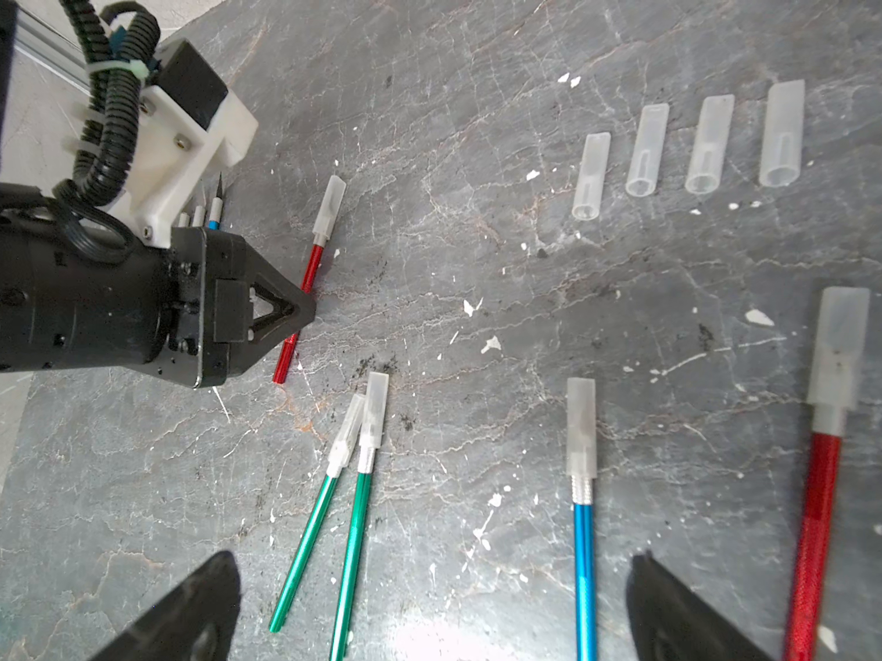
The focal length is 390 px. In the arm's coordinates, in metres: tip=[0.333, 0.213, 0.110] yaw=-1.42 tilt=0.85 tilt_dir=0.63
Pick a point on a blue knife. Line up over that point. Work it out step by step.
Blue knife: at (585, 542)
Spot straight below the gripper: (539, 520)
Gap right in the picture ≈ 0.020 m
Gap up in the picture ≈ -0.006 m
Picture right, in the arm's axes = (cos(yaw), sin(yaw)) = (cos(-1.42), sin(-1.42)) = (0.150, -0.989)
Picture up, in the arm's axes = (-sin(yaw), cos(yaw)) = (0.989, 0.150)
Move = gap right × picture right + gap up × picture up = 0.020 × (0.150, -0.989) + (-0.006) × (0.989, 0.150) = (-0.003, -0.021) m
New position = tip + move = (0.333, 0.213) + (-0.003, -0.021) = (0.330, 0.192) m
Distance to move = √((-0.003)² + (-0.021)²) = 0.021 m
Lined up already (within 0.02 m)? 0.021 ≥ 0.02, so no
